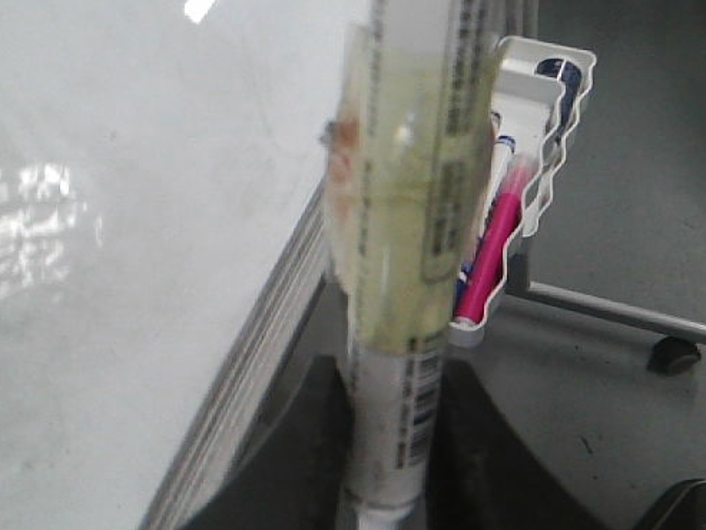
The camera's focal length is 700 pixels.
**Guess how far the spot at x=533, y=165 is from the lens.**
approx. 46.2 centimetres

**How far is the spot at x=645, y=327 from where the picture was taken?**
approx. 107.9 centimetres

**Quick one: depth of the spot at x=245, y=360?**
approx. 24.6 centimetres

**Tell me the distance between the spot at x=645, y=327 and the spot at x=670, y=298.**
approx. 10.5 centimetres

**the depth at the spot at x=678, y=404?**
approx. 105.4 centimetres

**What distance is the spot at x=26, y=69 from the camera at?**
approx. 21.9 centimetres

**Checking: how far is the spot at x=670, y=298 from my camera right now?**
approx. 114.5 centimetres

